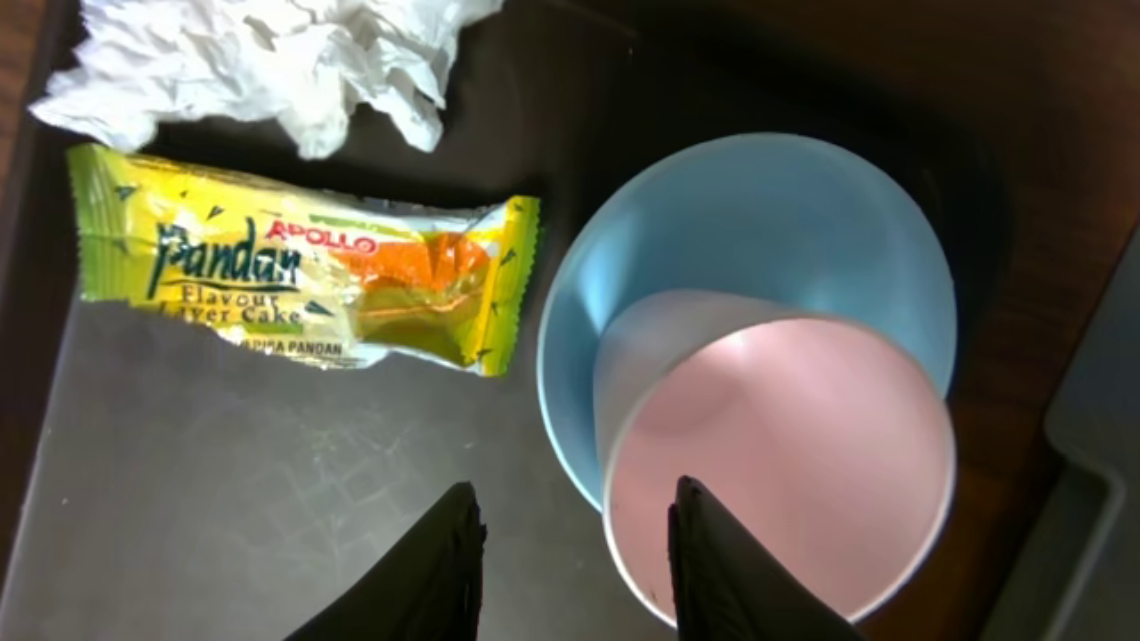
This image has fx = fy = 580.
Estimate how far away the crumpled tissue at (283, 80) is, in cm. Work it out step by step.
Physical size: about 10.1 cm
Opposite edges: (48, 80), (447, 80)
Size in the image = 447 - 48 = 399 px
Distance from the camera = focal length * physical size / size in the image = 580 * 10.1 / 399 = 14.7 cm
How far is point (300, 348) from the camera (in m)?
0.184
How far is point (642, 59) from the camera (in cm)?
19.0
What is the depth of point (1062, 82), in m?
0.209
